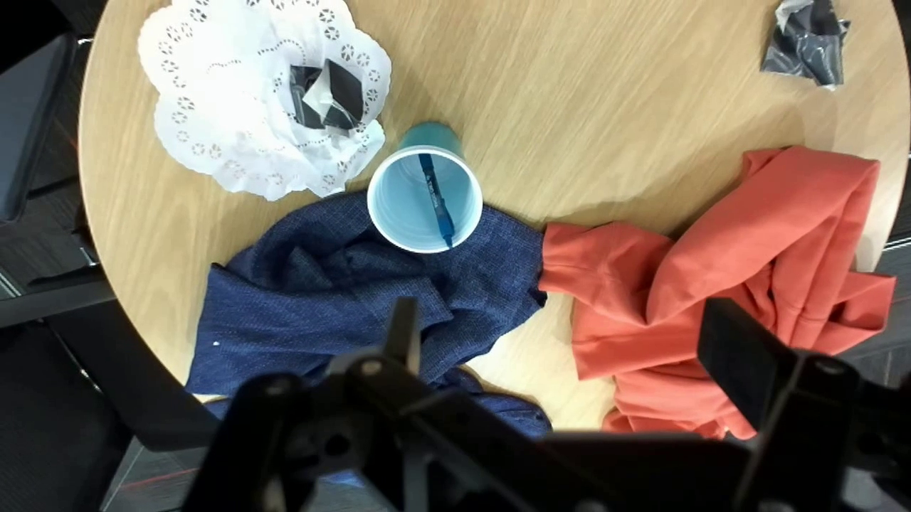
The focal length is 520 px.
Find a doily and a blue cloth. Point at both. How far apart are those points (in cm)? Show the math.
Doily: pixel (213, 92), depth ≈ 49.3 cm
Blue cloth: pixel (341, 298), depth ≈ 55.8 cm
Difference in the image plane ≈ 22.6 cm
Depth difference = 55.8 - 49.3 = 6.5 cm
Straight-line distance = √(difference in the image plane² + depth difference²) = √(22.6² + 6.5²) = 23.5 cm
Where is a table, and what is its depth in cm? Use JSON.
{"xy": [590, 92], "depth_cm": 52.1}
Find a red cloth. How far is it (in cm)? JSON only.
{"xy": [691, 272], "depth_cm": 55.1}
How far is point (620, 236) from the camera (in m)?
0.577
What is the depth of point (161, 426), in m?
1.132
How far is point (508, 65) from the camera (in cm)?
50.4
